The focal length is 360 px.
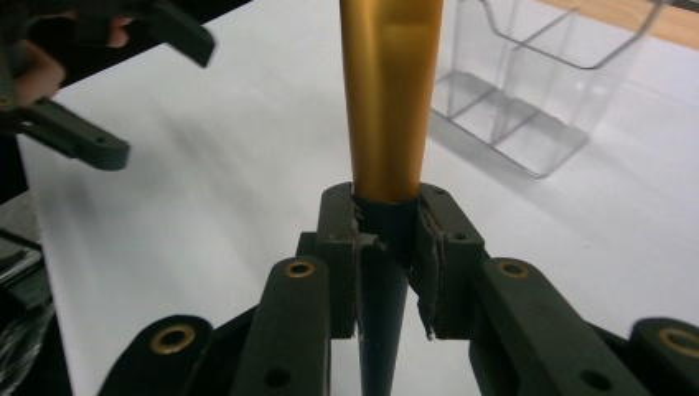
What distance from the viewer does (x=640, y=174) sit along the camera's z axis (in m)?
0.23

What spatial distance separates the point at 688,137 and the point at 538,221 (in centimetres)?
12.8

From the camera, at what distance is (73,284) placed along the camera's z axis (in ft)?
0.82

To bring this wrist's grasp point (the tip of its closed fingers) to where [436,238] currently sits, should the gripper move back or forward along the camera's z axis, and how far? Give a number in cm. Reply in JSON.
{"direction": "back", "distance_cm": 3.1}

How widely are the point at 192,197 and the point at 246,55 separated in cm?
19.2

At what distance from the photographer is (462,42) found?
0.23 m

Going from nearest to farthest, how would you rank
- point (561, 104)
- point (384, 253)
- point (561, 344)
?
point (561, 344), point (384, 253), point (561, 104)

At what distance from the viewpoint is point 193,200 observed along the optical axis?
281 mm

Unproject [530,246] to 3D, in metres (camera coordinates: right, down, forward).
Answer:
(0.109, 0.029, 0.214)

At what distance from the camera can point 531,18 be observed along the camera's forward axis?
261 mm

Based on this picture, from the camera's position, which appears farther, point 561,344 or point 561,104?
point 561,104

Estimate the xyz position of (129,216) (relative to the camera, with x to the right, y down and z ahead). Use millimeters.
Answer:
(-173, 14, 281)

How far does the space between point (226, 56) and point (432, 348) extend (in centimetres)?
36.5

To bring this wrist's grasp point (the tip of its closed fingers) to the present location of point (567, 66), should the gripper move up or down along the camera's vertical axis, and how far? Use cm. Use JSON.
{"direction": "up", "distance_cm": 7.4}

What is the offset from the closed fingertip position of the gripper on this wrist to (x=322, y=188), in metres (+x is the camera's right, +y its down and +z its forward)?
(-0.028, -0.016, 0.154)

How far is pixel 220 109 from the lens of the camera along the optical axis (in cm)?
34.5

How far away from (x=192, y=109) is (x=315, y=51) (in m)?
0.14

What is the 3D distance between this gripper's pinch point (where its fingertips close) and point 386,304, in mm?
24

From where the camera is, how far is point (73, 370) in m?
0.21

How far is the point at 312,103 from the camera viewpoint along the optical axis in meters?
0.33

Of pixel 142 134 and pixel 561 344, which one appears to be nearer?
pixel 561 344

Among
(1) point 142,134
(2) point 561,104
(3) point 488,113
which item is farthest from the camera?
(1) point 142,134

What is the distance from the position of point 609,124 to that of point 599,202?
0.07 metres

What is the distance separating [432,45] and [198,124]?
0.31 meters

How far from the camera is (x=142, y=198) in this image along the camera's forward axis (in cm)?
29.2

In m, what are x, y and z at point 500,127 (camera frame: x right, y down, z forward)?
(0.105, -0.049, 0.245)
